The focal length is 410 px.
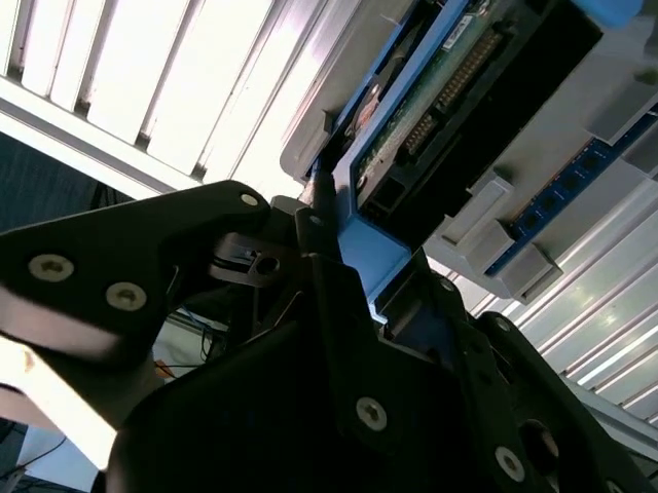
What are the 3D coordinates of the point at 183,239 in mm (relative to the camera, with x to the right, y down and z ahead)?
(-31, -1, 88)

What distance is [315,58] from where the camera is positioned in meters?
0.234

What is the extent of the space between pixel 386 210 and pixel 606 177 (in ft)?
0.732

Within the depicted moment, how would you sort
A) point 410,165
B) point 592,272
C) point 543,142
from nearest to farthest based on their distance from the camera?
point 410,165, point 543,142, point 592,272

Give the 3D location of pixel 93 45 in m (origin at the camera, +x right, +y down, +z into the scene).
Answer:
(-0.136, -0.115, 0.233)

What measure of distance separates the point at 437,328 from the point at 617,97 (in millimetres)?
220

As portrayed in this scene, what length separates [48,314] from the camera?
2.37 inches

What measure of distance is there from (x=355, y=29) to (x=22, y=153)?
4.275 feet

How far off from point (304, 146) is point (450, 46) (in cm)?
14.5

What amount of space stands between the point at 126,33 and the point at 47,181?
121.4 centimetres

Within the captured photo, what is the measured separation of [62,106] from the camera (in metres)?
0.251

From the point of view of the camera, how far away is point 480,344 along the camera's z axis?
0.311 feet

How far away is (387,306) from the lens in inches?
5.12

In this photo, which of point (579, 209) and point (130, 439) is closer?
point (130, 439)

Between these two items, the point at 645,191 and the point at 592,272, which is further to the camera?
the point at 592,272

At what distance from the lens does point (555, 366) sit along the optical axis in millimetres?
360

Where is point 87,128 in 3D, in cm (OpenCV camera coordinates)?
(-15.4, -7.4, 25.9)

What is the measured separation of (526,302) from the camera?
0.286 metres

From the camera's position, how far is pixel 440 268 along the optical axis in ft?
1.007

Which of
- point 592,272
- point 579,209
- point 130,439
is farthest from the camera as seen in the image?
point 592,272

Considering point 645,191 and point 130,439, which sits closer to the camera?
point 130,439

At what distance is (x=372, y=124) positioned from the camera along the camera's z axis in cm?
14.0

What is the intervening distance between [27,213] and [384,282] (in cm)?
149.8
